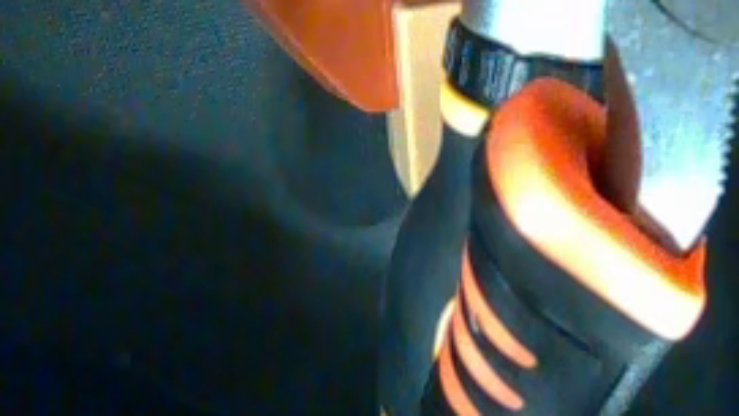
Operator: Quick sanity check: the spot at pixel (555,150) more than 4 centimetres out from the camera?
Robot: yes
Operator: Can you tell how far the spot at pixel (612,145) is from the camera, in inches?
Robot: 2.6 inches
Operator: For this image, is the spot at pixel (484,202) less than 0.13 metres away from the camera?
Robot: yes
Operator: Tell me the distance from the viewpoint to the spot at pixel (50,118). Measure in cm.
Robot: 14.1 centimetres
